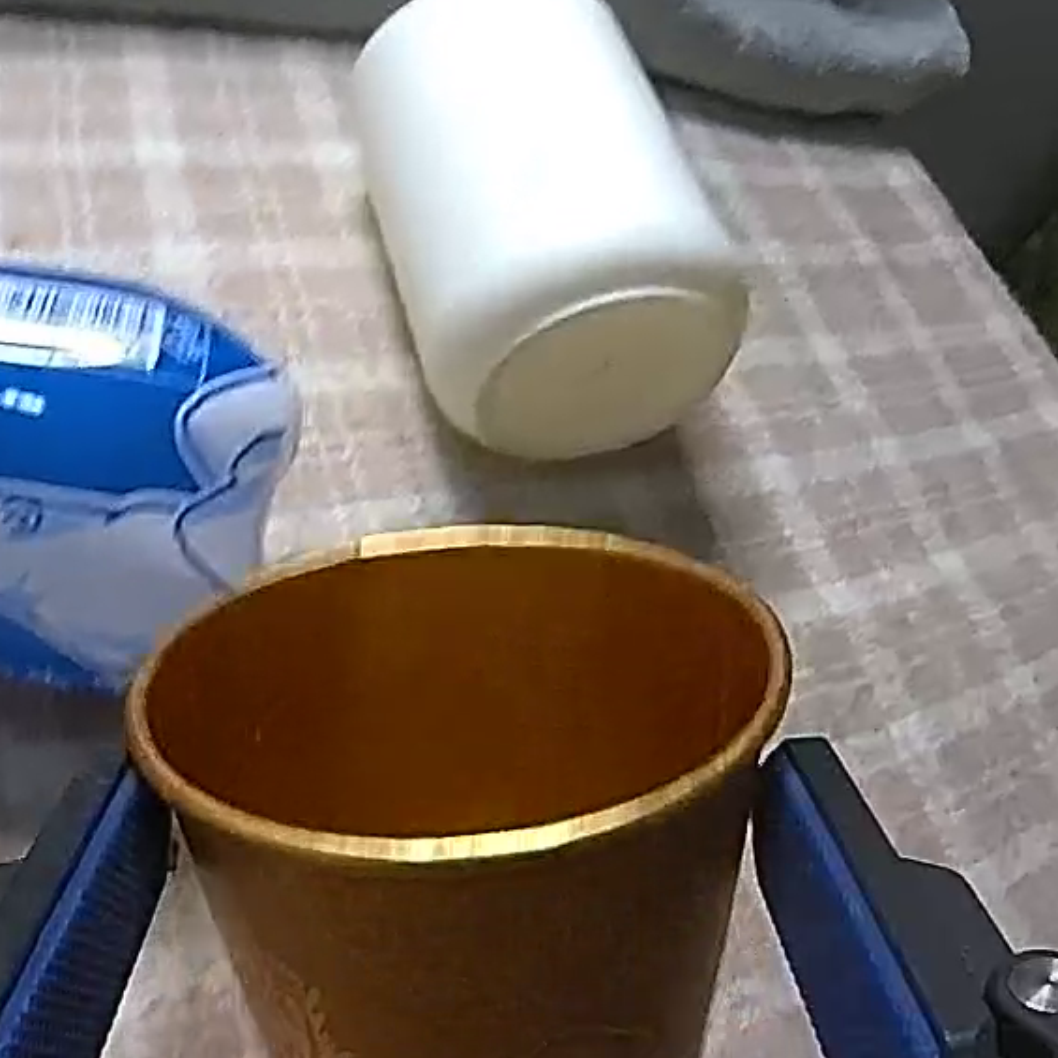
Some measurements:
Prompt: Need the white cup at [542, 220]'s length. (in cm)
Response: 11.8 centimetres

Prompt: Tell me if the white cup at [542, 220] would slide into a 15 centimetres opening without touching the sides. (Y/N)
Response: Y

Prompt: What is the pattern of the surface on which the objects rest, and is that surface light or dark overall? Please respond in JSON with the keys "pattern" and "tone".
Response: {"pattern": "checked", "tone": "light"}

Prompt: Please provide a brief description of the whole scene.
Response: A gripper with blue and black jaws is positioned around a brown, open-topped cup in the foreground. Behind the cup, a white cylindrical container lies on its side, and a blue and white package with a barcode is on the left. The objects are on a checked cloth surface, with a pale, soft-looking item in the background.

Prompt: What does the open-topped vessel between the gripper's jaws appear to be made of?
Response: It appears to be made of paper or cardboard.

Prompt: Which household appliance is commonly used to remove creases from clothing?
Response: An iron

